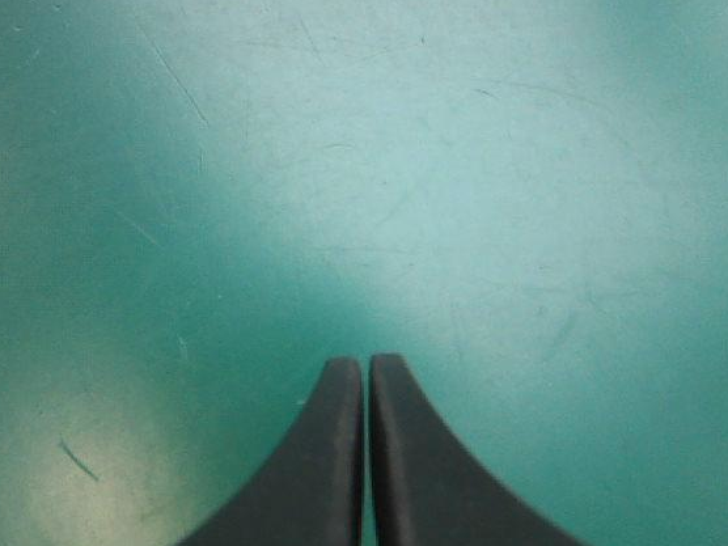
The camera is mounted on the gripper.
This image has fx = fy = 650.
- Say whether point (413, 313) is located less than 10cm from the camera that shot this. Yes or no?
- No.
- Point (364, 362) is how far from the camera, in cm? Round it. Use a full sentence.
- Point (364, 362) appears at a camera distance of 25cm.
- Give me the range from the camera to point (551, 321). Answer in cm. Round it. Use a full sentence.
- Looking through the camera, point (551, 321) is about 25cm away.
